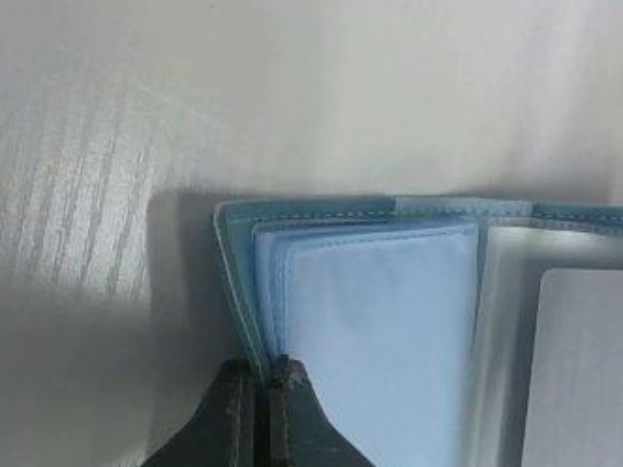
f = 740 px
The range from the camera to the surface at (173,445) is 9.5 cm.
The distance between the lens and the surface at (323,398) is 15.7 cm.
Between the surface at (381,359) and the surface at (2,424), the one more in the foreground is the surface at (2,424).
